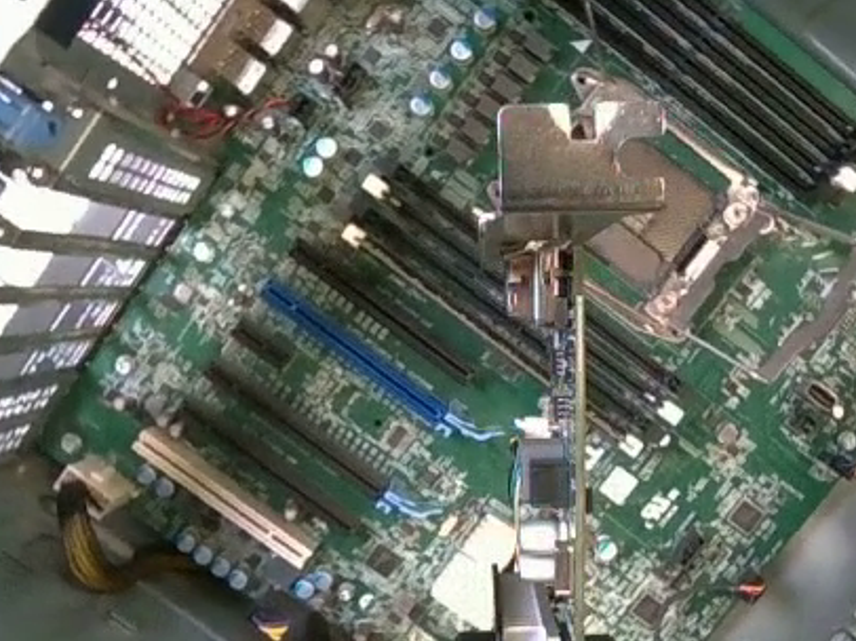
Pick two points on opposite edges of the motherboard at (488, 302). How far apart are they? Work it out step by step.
Real size ~ 28.5 cm
Edges: (253, 108), (782, 544)
Size in the image = sqrt((782 - 253)**2 + (544 - 108)**2) = 686 px
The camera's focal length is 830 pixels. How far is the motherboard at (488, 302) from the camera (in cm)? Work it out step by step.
Distance from the camera = focal length * real size / size in the image = 830 * 28.5 / 686 = 34.5 cm
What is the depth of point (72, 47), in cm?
23.1
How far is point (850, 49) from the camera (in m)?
0.310
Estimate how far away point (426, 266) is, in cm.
33.6
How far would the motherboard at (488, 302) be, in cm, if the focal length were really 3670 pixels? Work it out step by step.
Distance from the camera = focal length * real size / size in the image = 3670 * 28.5 / 686 = 152.5 cm
